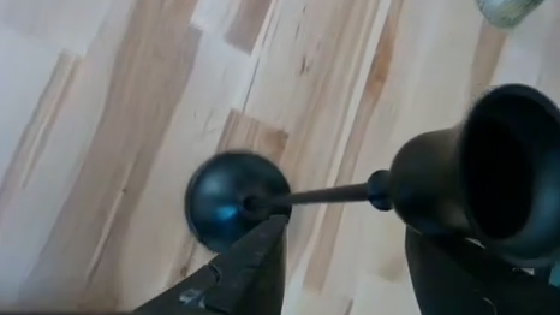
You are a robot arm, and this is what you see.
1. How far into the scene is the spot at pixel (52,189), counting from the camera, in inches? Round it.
9 in from the camera.
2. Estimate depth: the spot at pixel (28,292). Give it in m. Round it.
The camera is 0.22 m from the spot at pixel (28,292).
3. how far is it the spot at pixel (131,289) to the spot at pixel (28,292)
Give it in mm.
Roughly 52 mm in a straight line.
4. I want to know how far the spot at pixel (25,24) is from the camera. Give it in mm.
Somewhere near 230 mm.
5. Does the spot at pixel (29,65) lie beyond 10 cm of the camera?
Yep.
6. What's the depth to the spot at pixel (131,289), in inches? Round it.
About 9 in.
